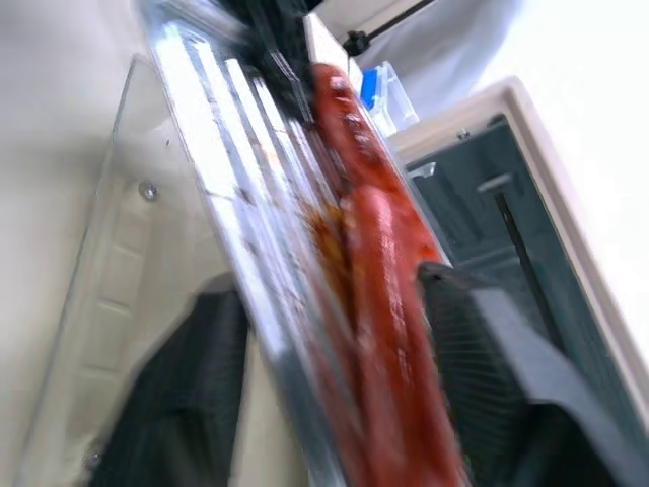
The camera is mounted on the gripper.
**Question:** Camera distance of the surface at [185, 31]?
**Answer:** Roughly 120 mm

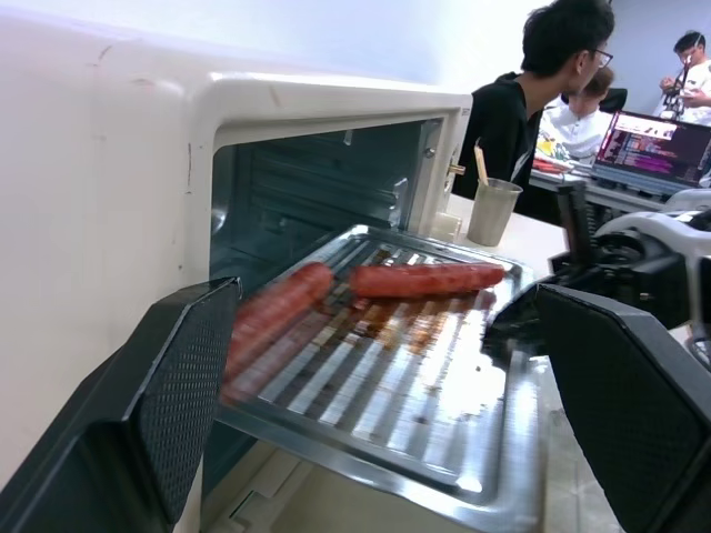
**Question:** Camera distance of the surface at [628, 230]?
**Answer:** Roughly 257 mm

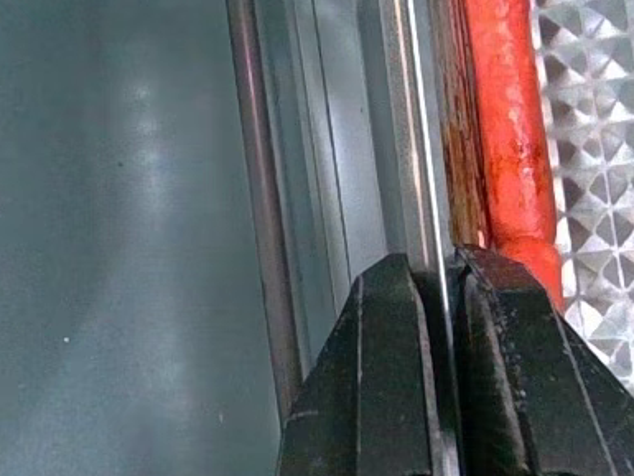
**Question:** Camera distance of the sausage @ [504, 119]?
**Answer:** Roughly 161 mm

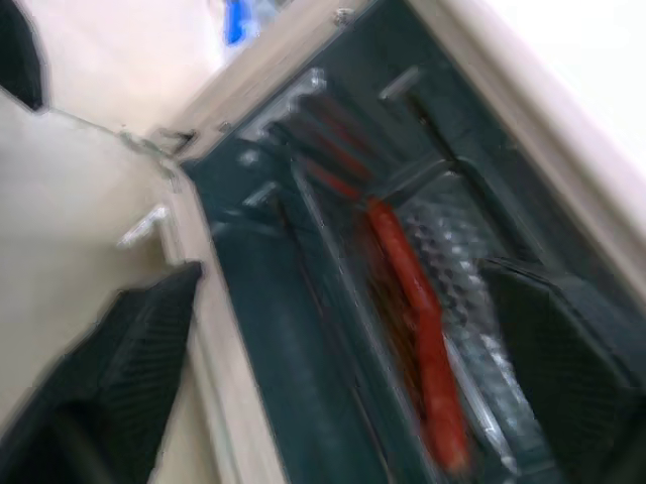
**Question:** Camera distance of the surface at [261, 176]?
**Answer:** Roughly 258 mm

